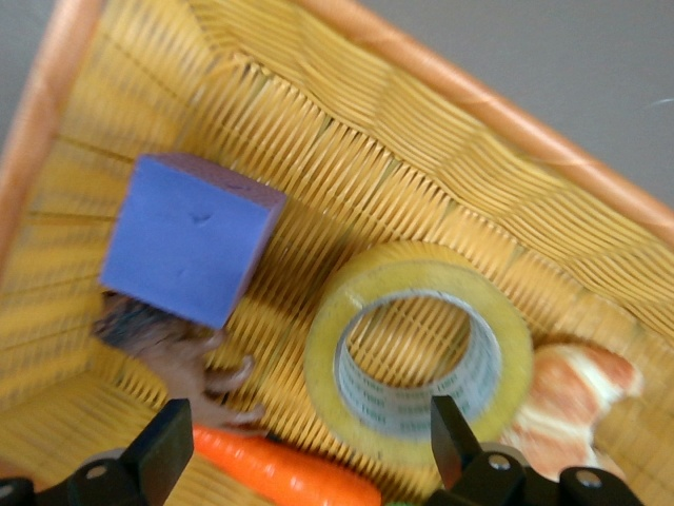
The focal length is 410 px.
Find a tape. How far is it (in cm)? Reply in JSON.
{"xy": [382, 421], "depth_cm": 22.2}
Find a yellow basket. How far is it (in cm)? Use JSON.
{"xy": [305, 95], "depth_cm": 21.7}
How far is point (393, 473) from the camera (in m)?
0.267
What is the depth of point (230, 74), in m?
0.216
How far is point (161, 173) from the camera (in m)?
0.170
